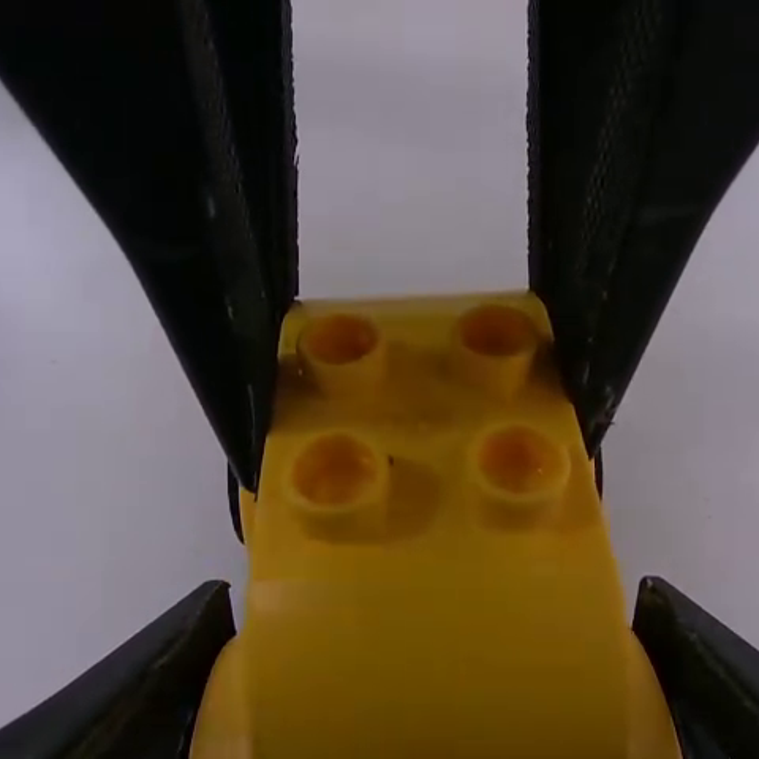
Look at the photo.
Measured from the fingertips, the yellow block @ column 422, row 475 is 4.3 centimeters away.
